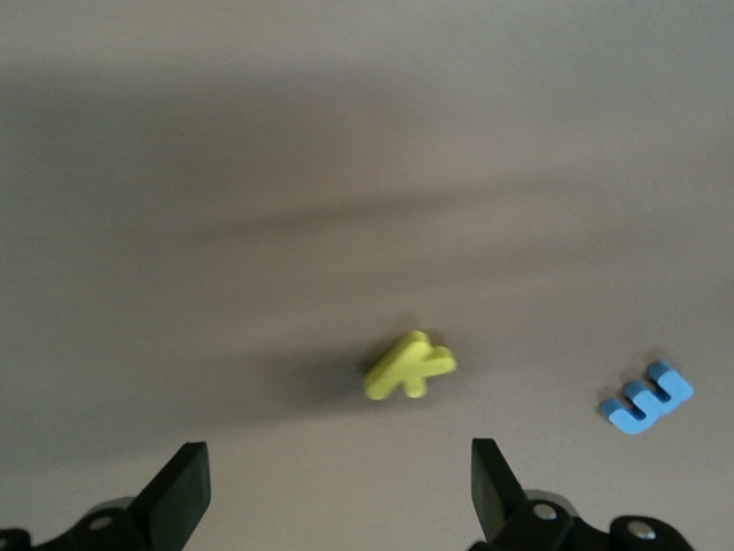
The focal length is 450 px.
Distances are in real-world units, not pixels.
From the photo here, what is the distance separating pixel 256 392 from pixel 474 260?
101mm

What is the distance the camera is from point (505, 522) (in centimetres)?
11.0

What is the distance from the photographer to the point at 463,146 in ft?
0.471

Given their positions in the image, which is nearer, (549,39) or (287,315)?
(549,39)

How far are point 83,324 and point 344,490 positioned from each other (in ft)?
0.449

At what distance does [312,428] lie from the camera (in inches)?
7.62

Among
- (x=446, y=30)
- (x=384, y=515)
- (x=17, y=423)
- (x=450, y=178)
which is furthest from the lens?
(x=384, y=515)

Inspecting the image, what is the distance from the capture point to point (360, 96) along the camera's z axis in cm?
13.3

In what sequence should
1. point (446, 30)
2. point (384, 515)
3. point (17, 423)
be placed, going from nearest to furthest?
point (446, 30)
point (17, 423)
point (384, 515)

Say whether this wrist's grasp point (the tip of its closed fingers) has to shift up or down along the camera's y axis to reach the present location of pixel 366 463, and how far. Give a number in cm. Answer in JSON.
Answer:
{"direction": "down", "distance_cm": 2.3}

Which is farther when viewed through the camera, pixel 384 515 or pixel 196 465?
pixel 384 515

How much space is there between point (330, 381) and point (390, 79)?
115 millimetres

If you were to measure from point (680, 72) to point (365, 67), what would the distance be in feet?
0.329

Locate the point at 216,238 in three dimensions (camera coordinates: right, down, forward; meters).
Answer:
(-0.052, -0.014, 0.149)

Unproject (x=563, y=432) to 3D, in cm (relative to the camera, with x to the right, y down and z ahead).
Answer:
(9.2, 7.2, 21.1)

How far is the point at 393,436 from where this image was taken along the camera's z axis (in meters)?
0.201

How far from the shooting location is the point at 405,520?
0.754 feet

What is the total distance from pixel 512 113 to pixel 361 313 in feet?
0.283

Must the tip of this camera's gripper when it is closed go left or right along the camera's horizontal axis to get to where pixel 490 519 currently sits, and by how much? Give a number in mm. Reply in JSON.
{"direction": "right", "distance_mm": 44}

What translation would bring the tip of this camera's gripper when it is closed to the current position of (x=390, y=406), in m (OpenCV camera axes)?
(0.019, -0.008, 0.028)

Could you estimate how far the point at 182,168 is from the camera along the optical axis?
0.137 m

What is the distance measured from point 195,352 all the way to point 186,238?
4.7 cm

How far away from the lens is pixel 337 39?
0.126 m

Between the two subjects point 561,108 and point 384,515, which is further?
point 384,515

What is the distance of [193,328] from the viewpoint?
164mm

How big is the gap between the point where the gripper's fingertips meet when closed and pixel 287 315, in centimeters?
5.4

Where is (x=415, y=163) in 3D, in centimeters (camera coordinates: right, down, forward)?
(1.5, -3.8, 14.4)
